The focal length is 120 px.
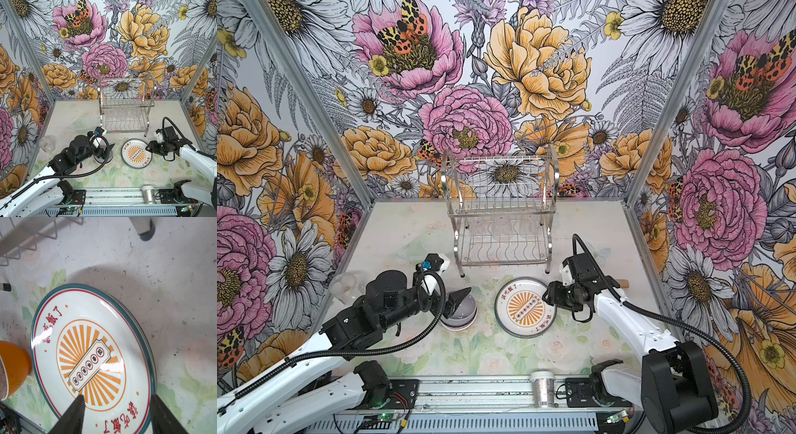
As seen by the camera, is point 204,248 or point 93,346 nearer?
point 204,248

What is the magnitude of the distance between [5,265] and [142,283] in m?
0.310

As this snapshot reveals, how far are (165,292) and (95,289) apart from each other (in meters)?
0.072

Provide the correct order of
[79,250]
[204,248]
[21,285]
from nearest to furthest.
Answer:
[204,248]
[79,250]
[21,285]

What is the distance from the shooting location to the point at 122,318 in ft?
0.383

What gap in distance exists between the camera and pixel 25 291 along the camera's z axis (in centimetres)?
26.1

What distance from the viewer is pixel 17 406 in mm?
367

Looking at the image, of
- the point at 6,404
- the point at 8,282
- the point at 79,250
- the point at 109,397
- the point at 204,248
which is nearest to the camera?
the point at 204,248

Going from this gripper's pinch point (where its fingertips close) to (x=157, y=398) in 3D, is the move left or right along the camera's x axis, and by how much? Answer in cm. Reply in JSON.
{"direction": "right", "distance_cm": 2.8}

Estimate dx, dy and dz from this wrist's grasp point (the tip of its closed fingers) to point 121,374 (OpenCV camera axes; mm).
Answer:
(10, -1, 50)

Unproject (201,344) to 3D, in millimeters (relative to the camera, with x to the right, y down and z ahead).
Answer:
(91, 17, 111)

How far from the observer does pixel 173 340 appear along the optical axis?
124mm

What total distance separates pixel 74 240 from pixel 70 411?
193 mm

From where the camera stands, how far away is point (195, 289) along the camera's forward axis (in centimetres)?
11.0

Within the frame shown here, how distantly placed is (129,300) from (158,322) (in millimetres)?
42

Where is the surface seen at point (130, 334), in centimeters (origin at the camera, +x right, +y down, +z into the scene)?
(2.1, 0.8, 11.6)

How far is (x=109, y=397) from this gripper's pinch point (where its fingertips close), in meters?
0.072

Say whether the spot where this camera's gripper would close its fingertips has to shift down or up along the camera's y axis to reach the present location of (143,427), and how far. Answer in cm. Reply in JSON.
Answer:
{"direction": "down", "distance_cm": 4.2}

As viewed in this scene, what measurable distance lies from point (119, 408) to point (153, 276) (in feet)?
0.491

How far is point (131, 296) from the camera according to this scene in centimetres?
14.4

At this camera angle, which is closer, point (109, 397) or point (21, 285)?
point (109, 397)

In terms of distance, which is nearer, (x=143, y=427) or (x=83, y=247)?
(x=143, y=427)

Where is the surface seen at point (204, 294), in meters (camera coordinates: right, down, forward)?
(0.089, -0.027, 0.107)

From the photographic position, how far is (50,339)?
200 millimetres

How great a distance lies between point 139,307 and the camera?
139 mm

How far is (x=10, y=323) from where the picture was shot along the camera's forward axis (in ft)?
1.033
